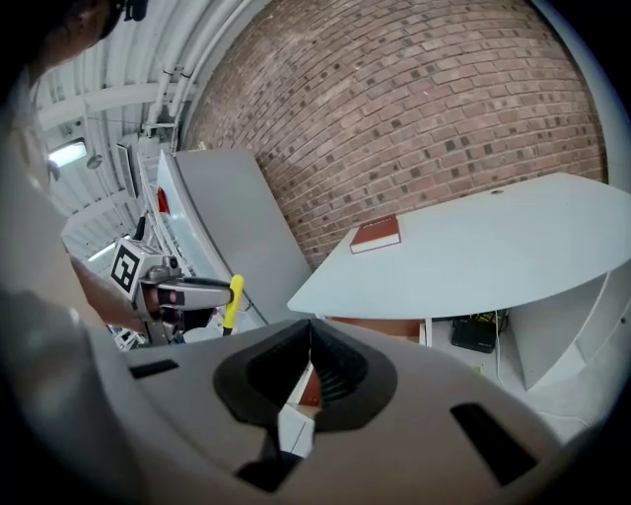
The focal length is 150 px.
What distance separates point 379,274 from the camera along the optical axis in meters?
0.349

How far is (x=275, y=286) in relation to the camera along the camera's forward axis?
815 mm

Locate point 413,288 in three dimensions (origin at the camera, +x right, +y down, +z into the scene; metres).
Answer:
(0.194, 0.081, 0.250)

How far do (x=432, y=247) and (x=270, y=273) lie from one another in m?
0.740

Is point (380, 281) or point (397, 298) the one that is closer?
point (397, 298)

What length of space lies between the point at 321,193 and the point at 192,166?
2.321 ft

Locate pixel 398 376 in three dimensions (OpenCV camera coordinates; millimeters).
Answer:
(31, 47, 40)

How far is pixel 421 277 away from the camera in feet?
0.864

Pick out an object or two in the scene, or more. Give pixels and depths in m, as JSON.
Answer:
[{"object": "screwdriver", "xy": [237, 291], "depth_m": 0.195}]

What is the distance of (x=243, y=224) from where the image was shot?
0.744 metres

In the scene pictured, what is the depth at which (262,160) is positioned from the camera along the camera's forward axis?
0.951 metres

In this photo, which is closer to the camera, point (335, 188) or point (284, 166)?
point (335, 188)

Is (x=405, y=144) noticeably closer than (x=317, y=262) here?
Yes

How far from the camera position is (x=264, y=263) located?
0.796 m

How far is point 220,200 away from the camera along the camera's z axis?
66.4cm

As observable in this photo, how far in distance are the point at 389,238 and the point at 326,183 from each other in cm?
52.2

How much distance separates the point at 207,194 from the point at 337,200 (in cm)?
68.2

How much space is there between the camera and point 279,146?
0.844m
